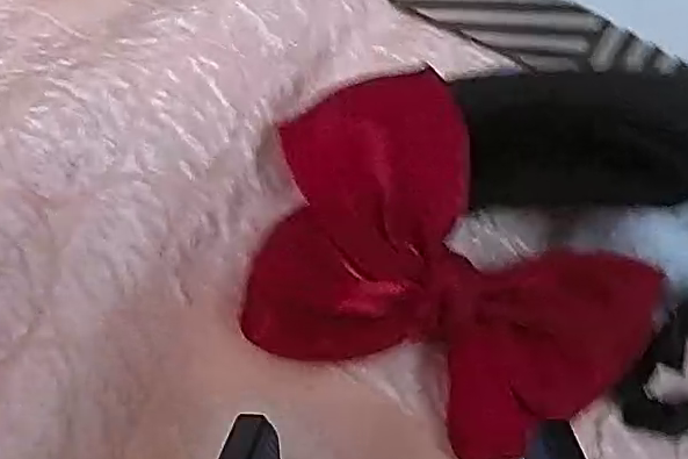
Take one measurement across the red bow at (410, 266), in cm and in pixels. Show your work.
Physical size ≈ 9.9 cm
Endpoints: (284, 155), (575, 413)
Size in pixels = √((575 − 284)² + (413 − 155)²) = 389 px
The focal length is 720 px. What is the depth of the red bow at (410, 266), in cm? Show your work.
Depth = focal length × physical size ÷ size in pixels = 720 × 9.9 ÷ 389 = 18.3 cm
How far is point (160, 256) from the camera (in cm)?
17.6
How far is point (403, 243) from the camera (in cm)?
17.9
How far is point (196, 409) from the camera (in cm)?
16.7
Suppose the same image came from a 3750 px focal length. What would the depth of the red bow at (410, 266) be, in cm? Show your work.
Depth = focal length × physical size ÷ size in pixels = 3750 × 9.9 ÷ 389 = 95.4 cm
